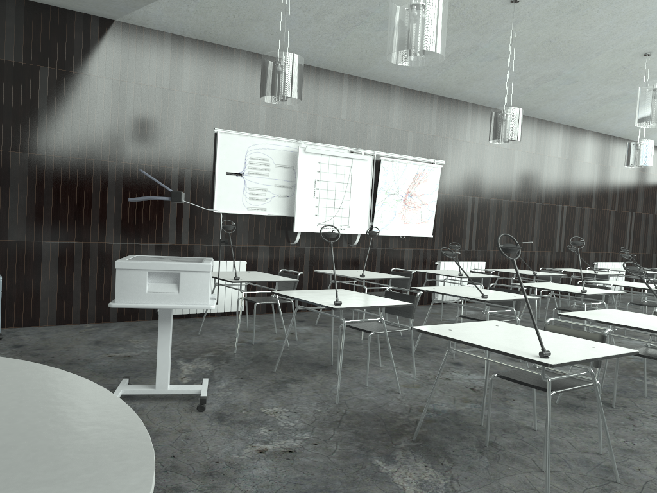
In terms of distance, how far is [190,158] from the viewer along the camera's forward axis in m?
6.61

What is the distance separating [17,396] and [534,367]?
283 centimetres

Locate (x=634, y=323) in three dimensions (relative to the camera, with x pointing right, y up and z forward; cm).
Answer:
(197, -50, 366)

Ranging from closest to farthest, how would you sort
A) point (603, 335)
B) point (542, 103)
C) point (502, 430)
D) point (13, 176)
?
1. point (603, 335)
2. point (502, 430)
3. point (13, 176)
4. point (542, 103)

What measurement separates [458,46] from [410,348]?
4.14 m

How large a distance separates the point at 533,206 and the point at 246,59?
591 cm

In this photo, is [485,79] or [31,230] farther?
[485,79]

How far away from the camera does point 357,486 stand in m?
2.65

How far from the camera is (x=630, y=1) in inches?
271

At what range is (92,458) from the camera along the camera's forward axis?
3.52 ft

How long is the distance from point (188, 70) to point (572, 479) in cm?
567

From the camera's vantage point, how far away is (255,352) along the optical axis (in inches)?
204

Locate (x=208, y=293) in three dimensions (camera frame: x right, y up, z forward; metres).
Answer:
(-0.73, -0.28, 3.47)

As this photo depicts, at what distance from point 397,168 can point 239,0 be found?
323 cm

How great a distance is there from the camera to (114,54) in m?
6.12

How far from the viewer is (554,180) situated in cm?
1050

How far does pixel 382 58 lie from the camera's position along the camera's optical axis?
7530 mm

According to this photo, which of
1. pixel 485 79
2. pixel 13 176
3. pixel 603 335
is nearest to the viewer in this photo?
pixel 603 335

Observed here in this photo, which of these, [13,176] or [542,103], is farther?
[542,103]

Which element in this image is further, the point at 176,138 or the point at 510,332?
the point at 176,138

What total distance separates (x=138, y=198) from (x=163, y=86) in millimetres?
3341

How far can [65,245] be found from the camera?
5.92m

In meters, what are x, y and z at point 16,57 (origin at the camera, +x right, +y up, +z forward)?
(-3.07, 1.86, 5.60)
